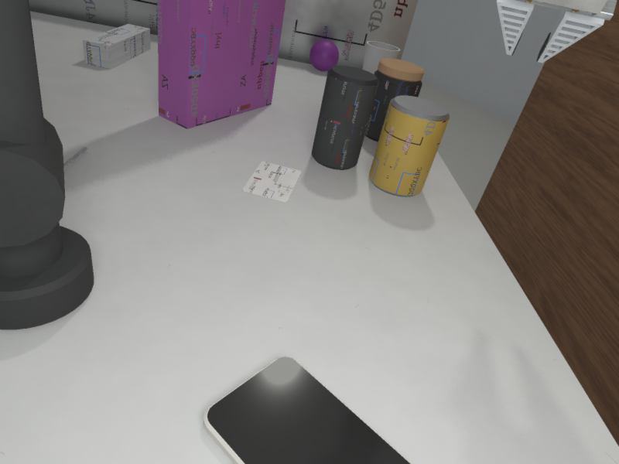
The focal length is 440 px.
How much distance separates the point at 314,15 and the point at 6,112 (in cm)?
90.5

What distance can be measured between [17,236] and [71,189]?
0.198 m

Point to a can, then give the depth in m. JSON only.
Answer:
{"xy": [408, 145], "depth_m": 0.526}

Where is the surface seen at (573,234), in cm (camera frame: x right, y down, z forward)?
(53.0, 0.5, 88.3)

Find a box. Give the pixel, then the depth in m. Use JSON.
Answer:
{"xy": [116, 46], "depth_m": 0.761}

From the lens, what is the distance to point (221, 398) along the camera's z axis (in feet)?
0.911

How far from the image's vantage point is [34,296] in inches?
11.31

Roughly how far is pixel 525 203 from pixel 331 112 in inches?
27.79

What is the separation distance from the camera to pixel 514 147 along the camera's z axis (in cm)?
113.8

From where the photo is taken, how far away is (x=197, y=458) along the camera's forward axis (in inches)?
9.96

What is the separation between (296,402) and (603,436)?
0.741ft

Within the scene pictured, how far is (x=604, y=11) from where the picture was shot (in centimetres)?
32.8

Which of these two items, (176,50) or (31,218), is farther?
(176,50)

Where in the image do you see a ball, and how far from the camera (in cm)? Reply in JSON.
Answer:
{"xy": [323, 55], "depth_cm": 96.2}

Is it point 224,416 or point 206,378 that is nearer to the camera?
point 224,416

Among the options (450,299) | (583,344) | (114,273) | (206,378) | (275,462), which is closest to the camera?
(275,462)

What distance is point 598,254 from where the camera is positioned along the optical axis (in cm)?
81.2

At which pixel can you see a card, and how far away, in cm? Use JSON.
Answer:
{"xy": [272, 182], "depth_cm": 53.5}

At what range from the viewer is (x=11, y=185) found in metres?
0.248

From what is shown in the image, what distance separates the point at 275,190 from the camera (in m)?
0.520

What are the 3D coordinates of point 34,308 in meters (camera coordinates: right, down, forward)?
(-0.183, 0.051, 0.292)
